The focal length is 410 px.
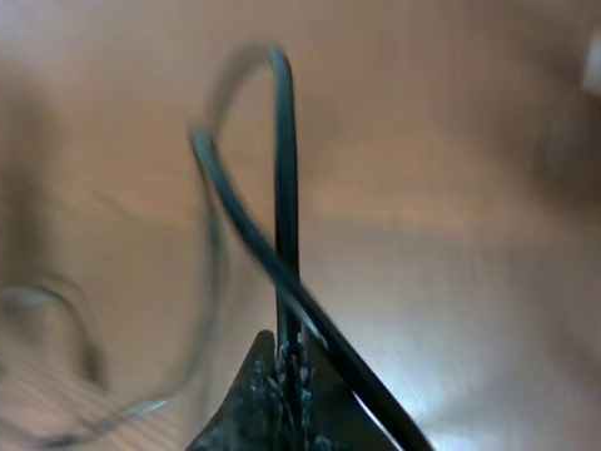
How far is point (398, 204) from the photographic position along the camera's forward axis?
0.213m

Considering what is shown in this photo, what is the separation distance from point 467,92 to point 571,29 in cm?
4.7

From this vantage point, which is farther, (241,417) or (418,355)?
(418,355)

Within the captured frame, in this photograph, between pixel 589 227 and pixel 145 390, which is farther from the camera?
pixel 145 390

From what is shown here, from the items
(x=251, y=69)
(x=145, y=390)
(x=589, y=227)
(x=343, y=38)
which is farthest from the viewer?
(x=145, y=390)

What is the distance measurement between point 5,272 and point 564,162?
1.493ft

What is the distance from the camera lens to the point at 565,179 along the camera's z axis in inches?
7.14

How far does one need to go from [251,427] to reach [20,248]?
0.403m

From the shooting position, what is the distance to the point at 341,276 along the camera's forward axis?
225 millimetres

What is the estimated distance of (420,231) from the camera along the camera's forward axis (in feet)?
0.681

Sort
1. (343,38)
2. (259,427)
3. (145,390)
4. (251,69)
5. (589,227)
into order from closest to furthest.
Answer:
1. (259,427)
2. (589,227)
3. (343,38)
4. (251,69)
5. (145,390)

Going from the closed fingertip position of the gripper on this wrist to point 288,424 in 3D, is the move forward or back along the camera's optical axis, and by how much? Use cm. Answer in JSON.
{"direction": "back", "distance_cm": 3.2}

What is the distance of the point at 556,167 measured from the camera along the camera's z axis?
0.601 feet

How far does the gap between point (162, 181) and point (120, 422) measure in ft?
0.597

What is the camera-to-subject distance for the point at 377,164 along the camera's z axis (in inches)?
8.65

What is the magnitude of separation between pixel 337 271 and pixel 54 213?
0.272 meters

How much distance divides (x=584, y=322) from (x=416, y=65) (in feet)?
0.467

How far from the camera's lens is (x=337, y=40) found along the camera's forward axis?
235 mm

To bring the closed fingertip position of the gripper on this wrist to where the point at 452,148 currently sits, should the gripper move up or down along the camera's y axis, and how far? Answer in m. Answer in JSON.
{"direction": "up", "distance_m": 0.072}

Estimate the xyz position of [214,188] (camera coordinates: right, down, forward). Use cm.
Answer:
(-5.7, -2.5, 26.9)

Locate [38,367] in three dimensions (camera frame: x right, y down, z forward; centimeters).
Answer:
(-23.2, 12.6, 34.6)

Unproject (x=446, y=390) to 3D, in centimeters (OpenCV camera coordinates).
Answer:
(6.9, 7.8, 19.7)

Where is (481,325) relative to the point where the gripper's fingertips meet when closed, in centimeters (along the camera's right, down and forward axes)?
(8.9, 1.2, 9.7)

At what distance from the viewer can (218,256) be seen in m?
0.263

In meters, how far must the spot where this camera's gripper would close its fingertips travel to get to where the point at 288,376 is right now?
0.021

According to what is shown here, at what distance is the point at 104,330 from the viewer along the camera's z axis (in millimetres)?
309

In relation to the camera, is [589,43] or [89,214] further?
[89,214]
